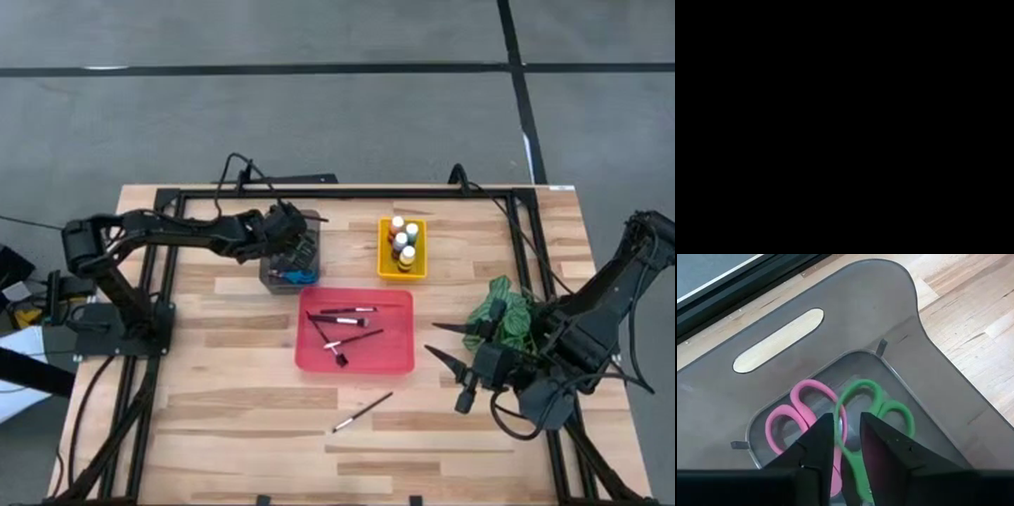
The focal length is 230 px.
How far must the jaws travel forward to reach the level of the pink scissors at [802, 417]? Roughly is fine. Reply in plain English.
48 mm.
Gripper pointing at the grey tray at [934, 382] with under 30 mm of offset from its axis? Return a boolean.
false
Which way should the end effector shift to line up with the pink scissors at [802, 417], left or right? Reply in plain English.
Left, as far as I can tell.
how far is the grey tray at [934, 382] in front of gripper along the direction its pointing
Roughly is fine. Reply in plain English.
Roughly 73 mm.
